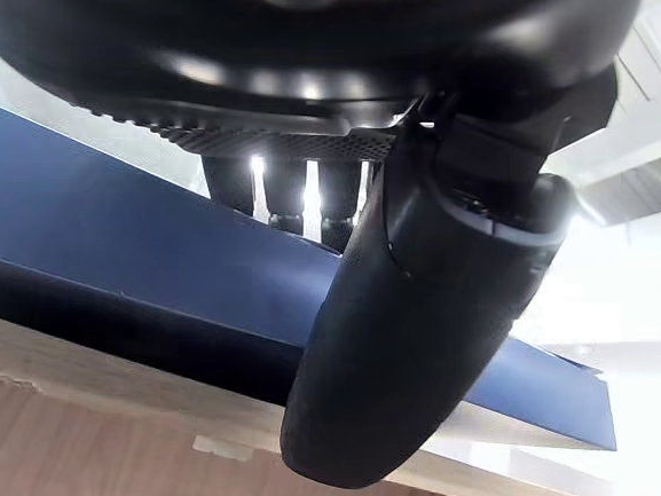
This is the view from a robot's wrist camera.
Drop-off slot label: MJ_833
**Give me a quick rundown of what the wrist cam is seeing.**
Black gripper hardware fills the top and center of the view, right up against a flat dark blue item. Below that there's a pale wood-look edge and a pinkish-brown surface. The right side is bright and washed out.

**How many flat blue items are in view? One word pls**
One

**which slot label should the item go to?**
MJ_833

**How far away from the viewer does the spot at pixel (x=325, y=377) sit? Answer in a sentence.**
The camera sees the spot at pixel (x=325, y=377) at a depth of 0.062 m.

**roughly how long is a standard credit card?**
About 8.6 cm

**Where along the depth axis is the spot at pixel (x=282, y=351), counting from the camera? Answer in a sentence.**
The spot at pixel (x=282, y=351) appears at a camera distance of 0.083 m.

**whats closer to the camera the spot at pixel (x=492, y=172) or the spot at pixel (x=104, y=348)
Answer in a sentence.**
In the depth comparison of the spot at pixel (x=492, y=172) and the spot at pixel (x=104, y=348), the closer one is the spot at pixel (x=492, y=172).

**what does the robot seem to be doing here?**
Probably gripping or handling a flat item

